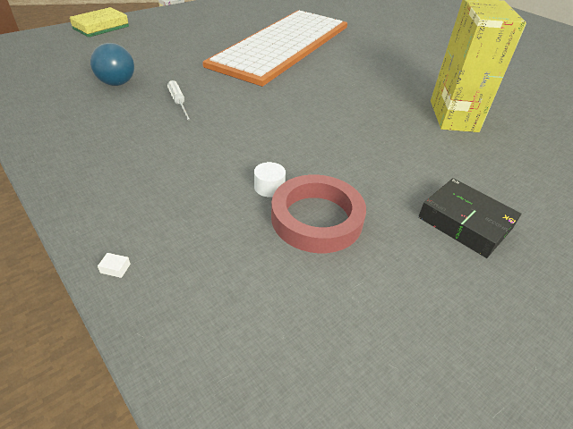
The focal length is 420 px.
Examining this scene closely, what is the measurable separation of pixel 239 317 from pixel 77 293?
0.520 feet

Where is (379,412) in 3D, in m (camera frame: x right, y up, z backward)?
(0.074, -0.159, -0.335)

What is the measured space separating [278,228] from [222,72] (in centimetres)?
41.2

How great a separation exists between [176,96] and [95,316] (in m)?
0.392

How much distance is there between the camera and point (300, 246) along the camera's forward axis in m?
0.454

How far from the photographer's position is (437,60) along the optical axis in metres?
0.853

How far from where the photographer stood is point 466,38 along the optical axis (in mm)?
581

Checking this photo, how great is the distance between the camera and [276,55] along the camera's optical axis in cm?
78.7

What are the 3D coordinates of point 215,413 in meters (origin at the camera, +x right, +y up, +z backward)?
(-0.056, -0.156, -0.328)

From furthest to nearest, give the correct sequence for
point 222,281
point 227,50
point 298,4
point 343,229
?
point 298,4 → point 227,50 → point 343,229 → point 222,281

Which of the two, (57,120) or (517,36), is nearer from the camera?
(517,36)

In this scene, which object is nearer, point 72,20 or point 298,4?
point 72,20

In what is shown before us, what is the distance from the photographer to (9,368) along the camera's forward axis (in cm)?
124.0

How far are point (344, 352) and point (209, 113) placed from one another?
1.432 ft

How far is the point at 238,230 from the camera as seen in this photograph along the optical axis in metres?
0.474

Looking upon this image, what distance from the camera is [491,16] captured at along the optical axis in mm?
551

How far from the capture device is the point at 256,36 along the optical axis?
2.795 ft
